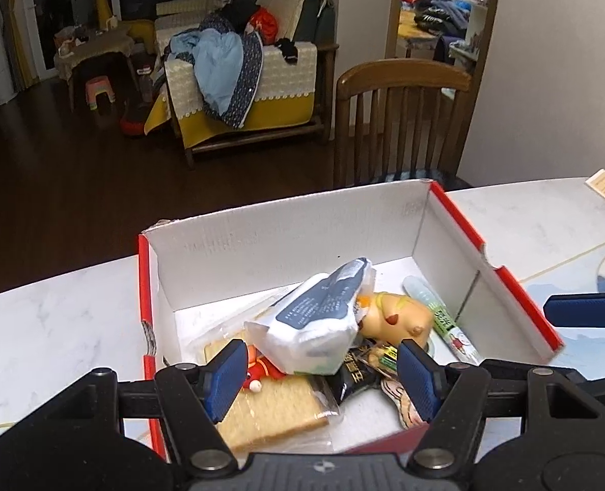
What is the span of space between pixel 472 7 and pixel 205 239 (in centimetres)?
315.3

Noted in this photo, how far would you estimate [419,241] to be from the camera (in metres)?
0.403

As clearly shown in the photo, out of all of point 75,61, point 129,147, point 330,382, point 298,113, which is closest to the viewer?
point 330,382

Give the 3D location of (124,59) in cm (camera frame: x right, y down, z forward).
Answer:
(-150.2, -155.1, 265.7)

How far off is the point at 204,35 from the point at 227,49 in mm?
240

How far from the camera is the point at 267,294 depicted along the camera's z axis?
15.15 inches

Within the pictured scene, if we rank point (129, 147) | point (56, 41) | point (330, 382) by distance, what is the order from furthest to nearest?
point (56, 41)
point (129, 147)
point (330, 382)

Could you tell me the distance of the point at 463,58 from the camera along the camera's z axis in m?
2.523

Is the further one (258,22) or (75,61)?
(75,61)

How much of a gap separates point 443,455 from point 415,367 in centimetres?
5.9

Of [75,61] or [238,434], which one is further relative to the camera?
[75,61]

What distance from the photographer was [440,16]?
2.757m

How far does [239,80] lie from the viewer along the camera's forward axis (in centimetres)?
148.0

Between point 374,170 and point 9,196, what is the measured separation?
2038 mm

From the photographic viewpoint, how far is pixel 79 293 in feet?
1.257

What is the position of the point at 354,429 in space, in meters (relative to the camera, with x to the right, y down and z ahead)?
(0.041, 0.151, 0.285)

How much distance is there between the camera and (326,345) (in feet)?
0.793

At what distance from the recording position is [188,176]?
1777 millimetres

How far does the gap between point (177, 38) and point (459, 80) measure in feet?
4.814

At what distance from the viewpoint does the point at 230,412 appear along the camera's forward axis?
25.2 centimetres

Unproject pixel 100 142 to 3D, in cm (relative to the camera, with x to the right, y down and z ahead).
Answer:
(-128.4, -65.6, 210.2)

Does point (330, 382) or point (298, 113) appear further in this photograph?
point (298, 113)
